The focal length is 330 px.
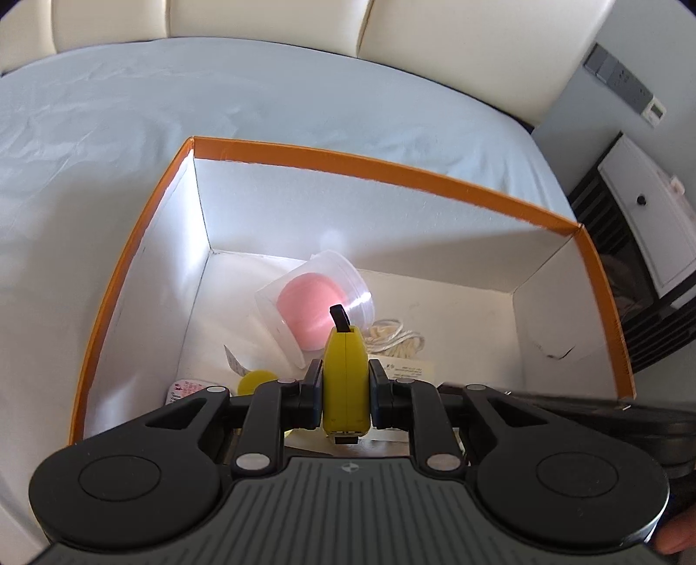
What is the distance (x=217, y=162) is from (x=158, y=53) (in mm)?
620

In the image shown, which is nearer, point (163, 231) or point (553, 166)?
point (163, 231)

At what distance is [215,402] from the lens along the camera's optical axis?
0.085m

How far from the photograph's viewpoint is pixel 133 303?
5.27 inches

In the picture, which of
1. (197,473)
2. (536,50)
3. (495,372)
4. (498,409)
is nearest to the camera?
(197,473)

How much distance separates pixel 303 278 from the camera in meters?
0.215

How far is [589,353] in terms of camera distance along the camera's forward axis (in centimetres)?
19.1

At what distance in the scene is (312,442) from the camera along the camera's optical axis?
0.648 ft

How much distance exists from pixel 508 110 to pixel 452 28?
24.4cm

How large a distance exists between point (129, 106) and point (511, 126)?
0.736m

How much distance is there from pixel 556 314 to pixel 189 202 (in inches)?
11.68

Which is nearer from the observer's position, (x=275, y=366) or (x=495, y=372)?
(x=275, y=366)

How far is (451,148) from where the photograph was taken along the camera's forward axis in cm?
44.3

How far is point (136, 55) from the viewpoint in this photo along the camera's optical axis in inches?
18.13

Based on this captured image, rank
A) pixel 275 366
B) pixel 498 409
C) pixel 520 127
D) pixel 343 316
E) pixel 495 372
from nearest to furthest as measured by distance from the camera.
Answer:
pixel 498 409 → pixel 343 316 → pixel 275 366 → pixel 495 372 → pixel 520 127

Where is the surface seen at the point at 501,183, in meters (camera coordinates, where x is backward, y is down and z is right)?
(-0.426, -0.157, 0.225)

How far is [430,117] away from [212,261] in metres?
0.438

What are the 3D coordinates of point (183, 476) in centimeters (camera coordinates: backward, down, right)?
(-5.1, 3.7, -3.3)

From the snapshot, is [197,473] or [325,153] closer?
[197,473]

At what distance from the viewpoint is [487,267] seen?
0.271m

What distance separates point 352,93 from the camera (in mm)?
473

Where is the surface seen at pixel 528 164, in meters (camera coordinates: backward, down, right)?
(-0.496, -0.227, 0.325)

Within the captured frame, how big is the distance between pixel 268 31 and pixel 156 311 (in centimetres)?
68.6
